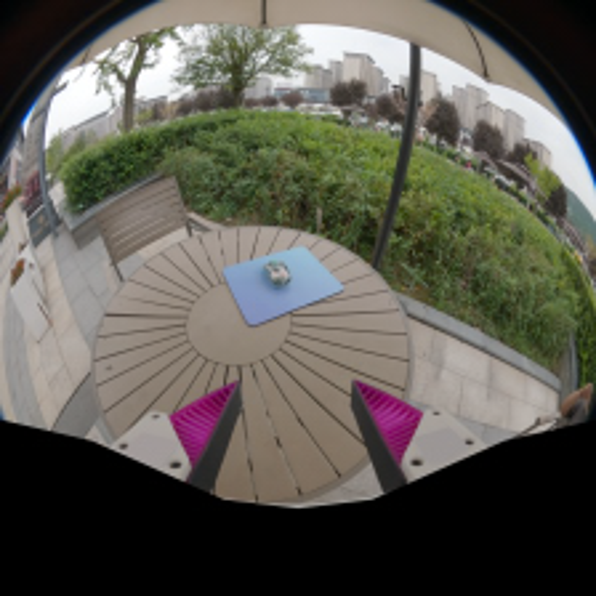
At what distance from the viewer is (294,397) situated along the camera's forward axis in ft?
1.30

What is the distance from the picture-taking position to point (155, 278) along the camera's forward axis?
581mm

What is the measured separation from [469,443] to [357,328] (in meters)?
0.46

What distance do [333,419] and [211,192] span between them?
2478mm

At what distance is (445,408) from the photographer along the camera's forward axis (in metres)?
1.10

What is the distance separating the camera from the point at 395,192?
0.85 m

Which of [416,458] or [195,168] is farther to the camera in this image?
[195,168]

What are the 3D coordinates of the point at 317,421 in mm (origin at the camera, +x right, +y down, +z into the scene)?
(35, 219, 367)

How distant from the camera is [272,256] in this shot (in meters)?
0.67

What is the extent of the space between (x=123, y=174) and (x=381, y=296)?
3628 millimetres

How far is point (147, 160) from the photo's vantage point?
243.3cm

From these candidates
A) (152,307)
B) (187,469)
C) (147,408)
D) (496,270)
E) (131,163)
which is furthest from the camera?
(131,163)

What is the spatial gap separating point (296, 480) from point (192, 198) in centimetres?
273.8

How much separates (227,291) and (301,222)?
5.079ft

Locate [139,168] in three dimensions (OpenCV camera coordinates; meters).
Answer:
(-2.343, -1.893, 2.409)

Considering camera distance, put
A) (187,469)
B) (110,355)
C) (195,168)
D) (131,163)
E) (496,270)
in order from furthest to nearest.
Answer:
(131,163)
(195,168)
(496,270)
(110,355)
(187,469)

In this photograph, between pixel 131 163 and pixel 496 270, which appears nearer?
pixel 496 270

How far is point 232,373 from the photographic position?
42.1cm

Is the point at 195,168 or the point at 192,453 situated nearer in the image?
the point at 192,453

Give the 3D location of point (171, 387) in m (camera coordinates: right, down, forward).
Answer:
(-0.248, 0.176, 0.382)

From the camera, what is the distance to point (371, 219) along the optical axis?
5.348 feet

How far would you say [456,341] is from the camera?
145.6 cm

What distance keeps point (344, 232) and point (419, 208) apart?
622 mm
